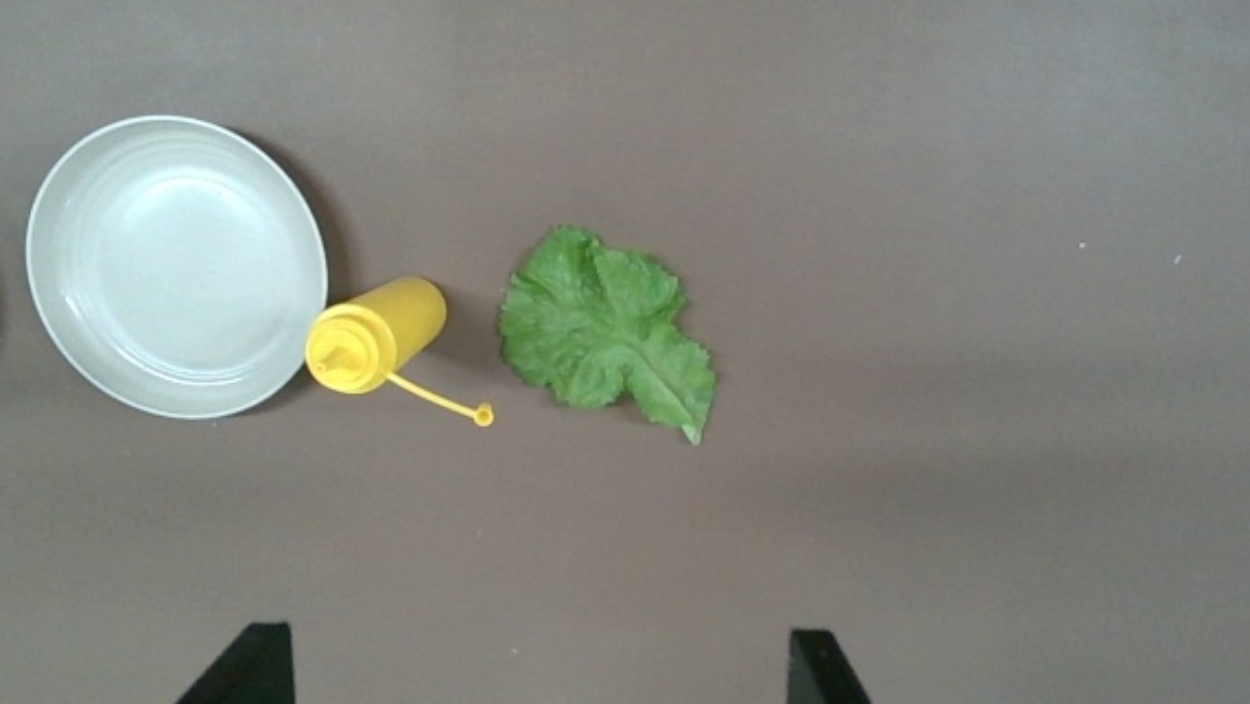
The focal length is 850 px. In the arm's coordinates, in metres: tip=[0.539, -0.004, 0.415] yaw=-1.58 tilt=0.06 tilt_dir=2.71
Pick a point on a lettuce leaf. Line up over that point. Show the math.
Lettuce leaf: pixel (586, 324)
Spot straight below the gripper: (598, 323)
Error right in the image ≈ -0.008 m
Error up in the image ≈ -0.001 m
Image right, in the arm's axes = (cos(yaw), sin(yaw)) = (cos(-1.58), sin(-1.58)) = (-0.009, -1.000)
Image up, in the arm's axes = (-sin(yaw), cos(yaw)) = (1.000, -0.009)
Move = error right * image right + error up * image up = -0.008 * (-0.009, -1.000) + (-0.001) * (1.000, -0.009) = (-0.001, 0.008) m
Target = tip + move = (0.539, -0.004) + (-0.001, 0.008) = (0.538, 0.004) m
Length of the move = sqrt((-0.001)^2 + 0.008^2) = 0.008 m
Lined up to begin with (within 0.02 m)? 0.008 < 0.02, so yes
